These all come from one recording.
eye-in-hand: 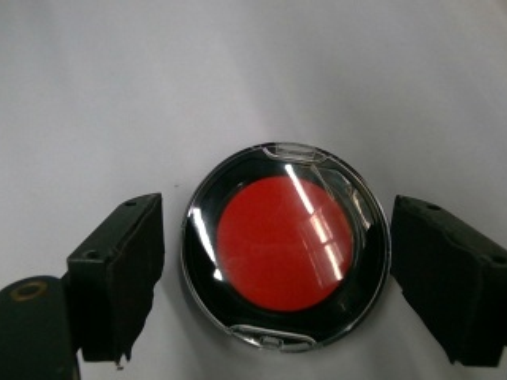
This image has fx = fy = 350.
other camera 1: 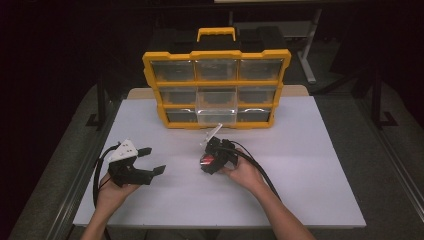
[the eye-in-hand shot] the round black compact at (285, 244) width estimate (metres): 0.061
